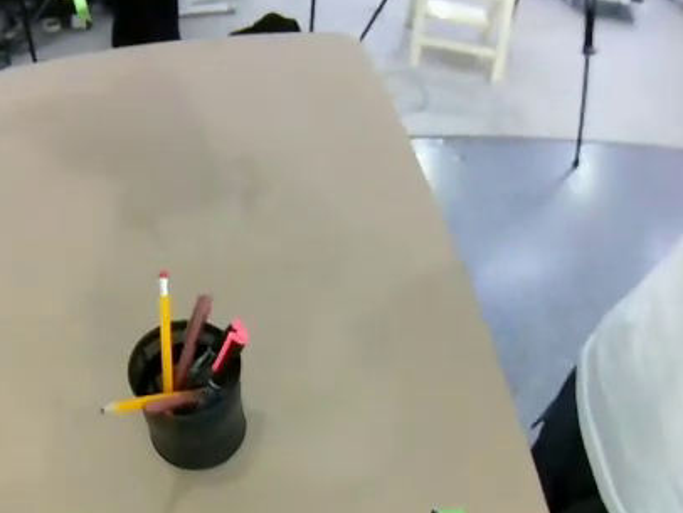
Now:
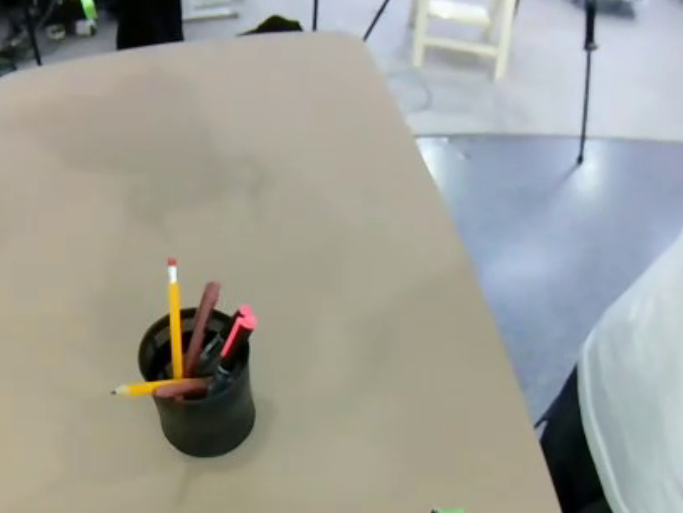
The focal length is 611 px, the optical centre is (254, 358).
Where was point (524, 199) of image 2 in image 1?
[519, 202]
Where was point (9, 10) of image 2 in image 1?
[5, 2]
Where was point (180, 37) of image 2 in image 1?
[177, 35]
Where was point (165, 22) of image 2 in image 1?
[162, 17]
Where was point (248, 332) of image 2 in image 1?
[239, 347]
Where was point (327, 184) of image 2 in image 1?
[323, 189]
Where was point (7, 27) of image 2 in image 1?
[3, 19]
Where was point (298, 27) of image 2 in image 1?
[295, 27]
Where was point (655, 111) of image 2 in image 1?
[652, 116]
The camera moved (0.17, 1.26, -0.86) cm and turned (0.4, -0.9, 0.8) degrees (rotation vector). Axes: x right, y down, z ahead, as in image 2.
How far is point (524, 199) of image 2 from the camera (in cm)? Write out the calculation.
In image 1: (519, 202)
Lens distortion: too large to triangulate
Depth by eye ≈ 204.1 cm
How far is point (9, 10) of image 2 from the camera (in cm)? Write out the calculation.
In image 1: (5, 2)
Lens distortion: too large to triangulate
Depth by eye ≈ 302.3 cm
